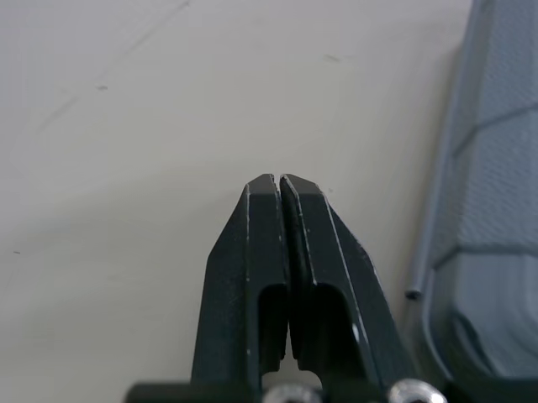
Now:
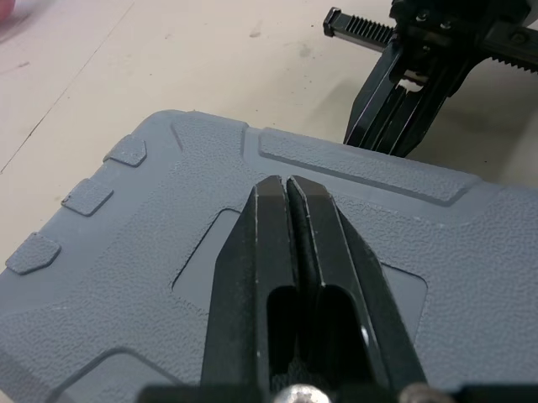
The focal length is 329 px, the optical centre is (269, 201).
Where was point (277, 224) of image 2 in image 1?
on the gripper
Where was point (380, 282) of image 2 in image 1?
on the gripper
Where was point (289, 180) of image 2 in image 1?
on the gripper
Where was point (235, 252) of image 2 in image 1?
on the gripper
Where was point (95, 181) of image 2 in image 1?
moved
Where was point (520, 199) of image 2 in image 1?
out of view
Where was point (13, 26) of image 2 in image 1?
out of view
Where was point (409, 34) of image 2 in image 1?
out of view
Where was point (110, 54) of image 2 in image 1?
out of view
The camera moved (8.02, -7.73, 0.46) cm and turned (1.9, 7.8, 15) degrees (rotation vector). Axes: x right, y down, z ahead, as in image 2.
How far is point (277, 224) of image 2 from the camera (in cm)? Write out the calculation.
Match in image 1: it moves with the camera, so can't triangulate
Depth ≈ 7.4 cm
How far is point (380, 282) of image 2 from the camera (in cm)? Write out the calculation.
Match in image 1: it moves with the camera, so can't triangulate
Depth ≈ 6.1 cm
